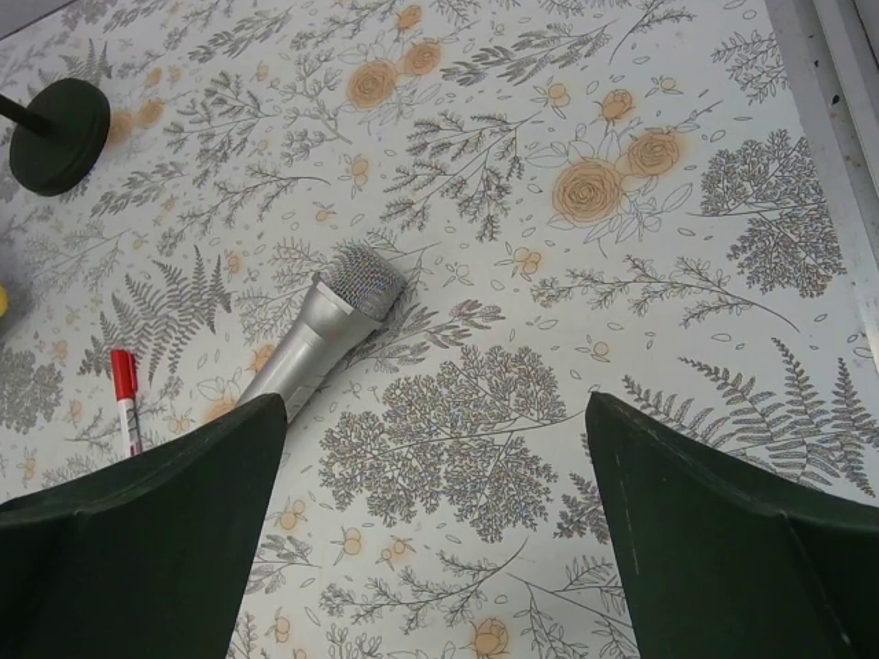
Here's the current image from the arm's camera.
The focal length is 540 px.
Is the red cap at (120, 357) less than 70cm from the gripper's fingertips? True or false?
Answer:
True
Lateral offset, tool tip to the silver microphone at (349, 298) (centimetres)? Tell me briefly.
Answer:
Maybe 4.9cm to the left.
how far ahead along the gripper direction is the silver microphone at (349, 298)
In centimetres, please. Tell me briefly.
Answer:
12.7cm ahead.
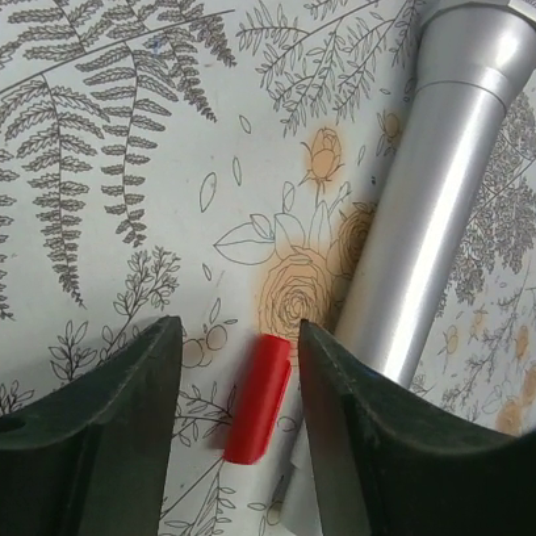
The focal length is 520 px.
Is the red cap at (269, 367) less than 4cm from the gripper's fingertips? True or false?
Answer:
True
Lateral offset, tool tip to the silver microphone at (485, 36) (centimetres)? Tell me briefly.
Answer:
Maybe 9.1cm to the right.
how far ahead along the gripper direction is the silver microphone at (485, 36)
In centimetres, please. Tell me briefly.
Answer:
10.7cm ahead.
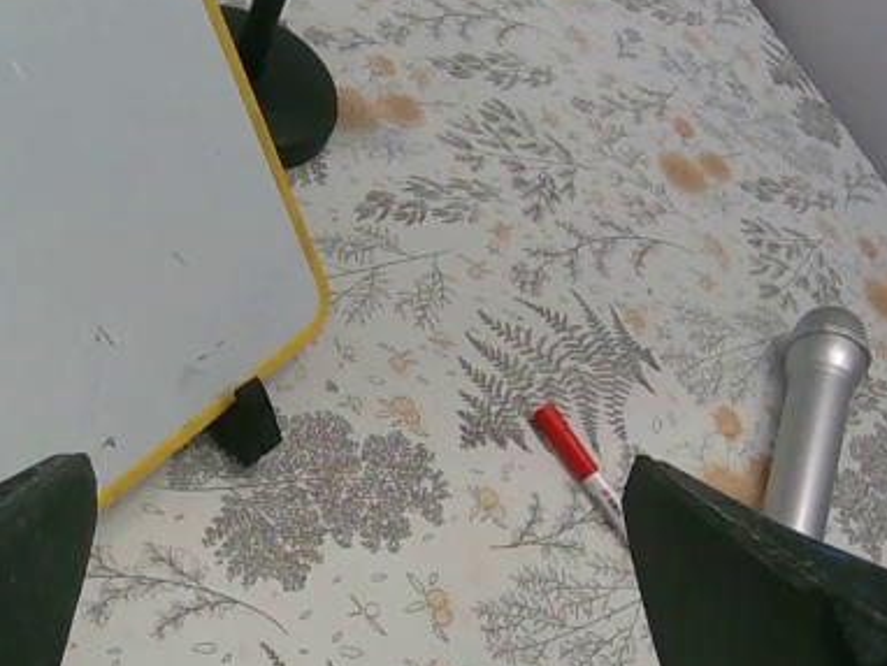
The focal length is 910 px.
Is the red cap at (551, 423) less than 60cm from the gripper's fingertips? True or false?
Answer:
True
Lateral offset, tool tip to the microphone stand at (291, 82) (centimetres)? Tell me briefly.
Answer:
Maybe 4.5cm to the left.
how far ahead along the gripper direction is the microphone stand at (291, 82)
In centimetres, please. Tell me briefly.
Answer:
36.8cm ahead.
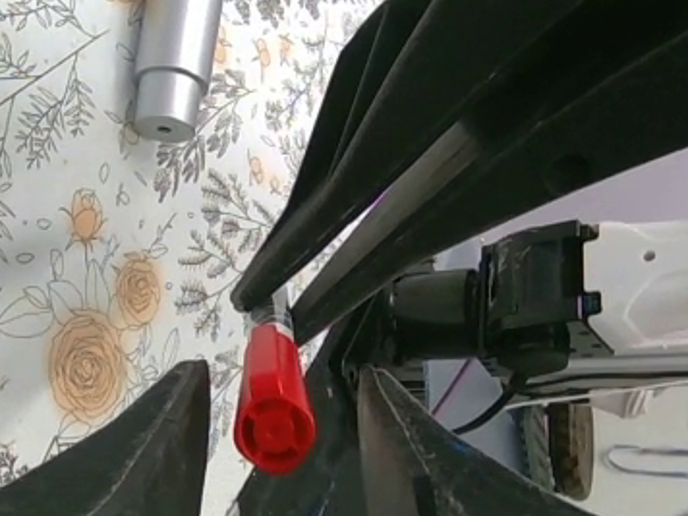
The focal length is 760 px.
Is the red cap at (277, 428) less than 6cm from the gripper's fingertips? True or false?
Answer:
True
